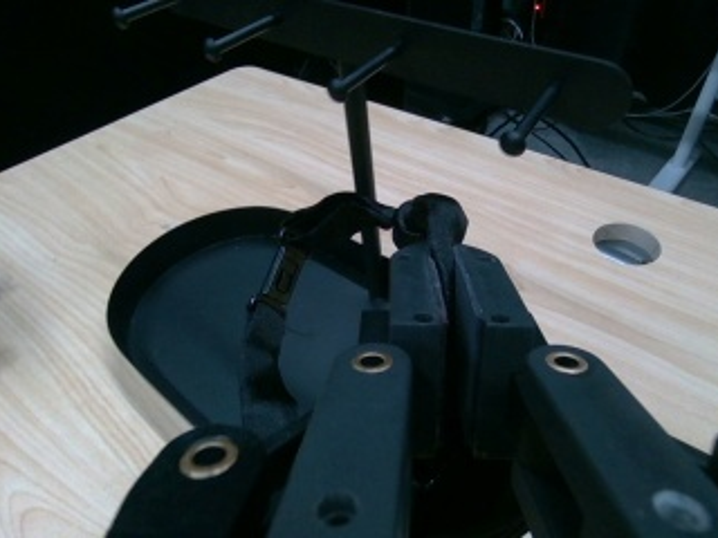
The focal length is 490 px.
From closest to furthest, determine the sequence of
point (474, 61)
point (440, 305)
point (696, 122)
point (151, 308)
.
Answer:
point (440, 305) < point (474, 61) < point (151, 308) < point (696, 122)

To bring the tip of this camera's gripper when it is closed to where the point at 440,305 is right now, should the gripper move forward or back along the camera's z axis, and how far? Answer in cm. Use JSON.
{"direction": "back", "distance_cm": 2.4}

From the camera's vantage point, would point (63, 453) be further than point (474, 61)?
Yes

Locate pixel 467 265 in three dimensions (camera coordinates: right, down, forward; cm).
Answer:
(2.2, -0.1, 9.8)

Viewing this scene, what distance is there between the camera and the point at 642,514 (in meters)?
0.044

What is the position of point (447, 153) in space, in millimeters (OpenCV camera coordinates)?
(88, -114, 473)

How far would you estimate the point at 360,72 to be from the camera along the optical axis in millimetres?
182

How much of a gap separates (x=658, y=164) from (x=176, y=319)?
1.619 meters

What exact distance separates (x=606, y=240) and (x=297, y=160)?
297 millimetres

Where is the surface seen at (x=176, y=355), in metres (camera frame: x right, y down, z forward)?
(-0.118, 0.056, 0.327)

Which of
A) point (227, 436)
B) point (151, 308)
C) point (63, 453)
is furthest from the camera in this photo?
point (151, 308)

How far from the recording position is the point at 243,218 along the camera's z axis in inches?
15.39

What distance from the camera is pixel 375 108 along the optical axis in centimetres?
55.4

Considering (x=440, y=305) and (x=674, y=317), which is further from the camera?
(x=674, y=317)

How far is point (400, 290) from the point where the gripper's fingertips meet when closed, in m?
0.022

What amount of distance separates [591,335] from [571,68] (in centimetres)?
19.7

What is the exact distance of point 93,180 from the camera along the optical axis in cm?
49.8

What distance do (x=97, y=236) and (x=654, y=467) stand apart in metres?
0.457

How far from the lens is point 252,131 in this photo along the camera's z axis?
0.541m

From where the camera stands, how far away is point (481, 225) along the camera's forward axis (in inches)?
15.37

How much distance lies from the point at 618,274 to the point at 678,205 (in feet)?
0.363

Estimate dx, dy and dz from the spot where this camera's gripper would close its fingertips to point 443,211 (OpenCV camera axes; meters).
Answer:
(0.006, -0.025, 0.026)

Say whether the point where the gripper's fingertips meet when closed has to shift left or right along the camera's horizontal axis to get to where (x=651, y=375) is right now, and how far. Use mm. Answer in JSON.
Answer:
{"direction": "right", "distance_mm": 156}

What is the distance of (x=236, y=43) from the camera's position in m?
0.213

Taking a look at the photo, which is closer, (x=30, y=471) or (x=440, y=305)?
(x=440, y=305)

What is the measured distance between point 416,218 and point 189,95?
567mm

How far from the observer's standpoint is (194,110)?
58.9 centimetres
